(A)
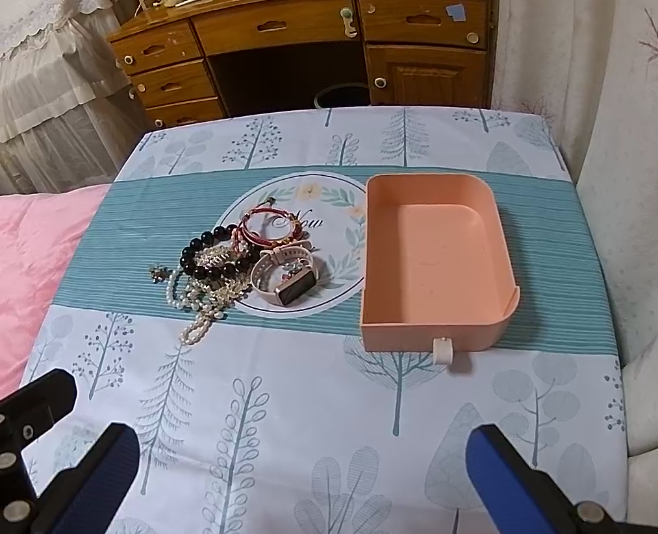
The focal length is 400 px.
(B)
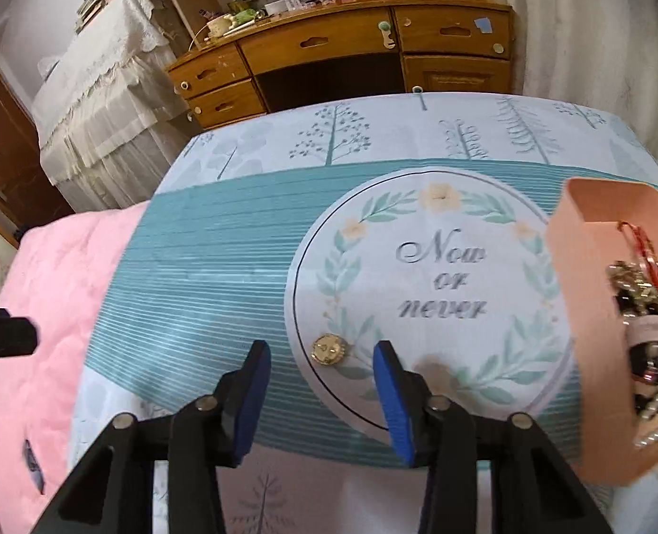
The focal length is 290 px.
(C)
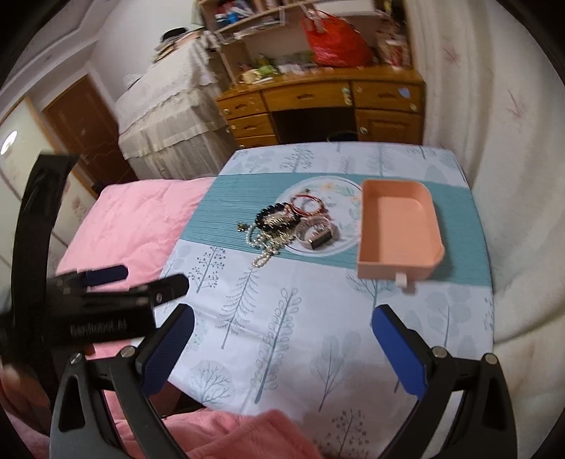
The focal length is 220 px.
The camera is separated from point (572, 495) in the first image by 0.236 m.
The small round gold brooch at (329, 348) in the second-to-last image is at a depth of 0.165 m.
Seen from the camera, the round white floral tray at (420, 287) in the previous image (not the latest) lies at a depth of 0.172 m.
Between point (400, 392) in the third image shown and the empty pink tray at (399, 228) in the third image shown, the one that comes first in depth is point (400, 392) in the third image shown.
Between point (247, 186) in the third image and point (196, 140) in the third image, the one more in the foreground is point (247, 186) in the third image.
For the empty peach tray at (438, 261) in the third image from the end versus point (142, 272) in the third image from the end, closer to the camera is the empty peach tray at (438, 261) in the third image from the end.
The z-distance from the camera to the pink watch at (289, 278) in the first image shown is 0.393 m.
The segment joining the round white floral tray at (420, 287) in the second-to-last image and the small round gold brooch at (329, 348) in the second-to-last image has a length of 0.067 m.
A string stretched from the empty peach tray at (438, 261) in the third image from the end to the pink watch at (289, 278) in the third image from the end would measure 0.149 m.
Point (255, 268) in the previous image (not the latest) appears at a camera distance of 0.212 m.
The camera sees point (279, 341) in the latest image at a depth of 0.296 m.
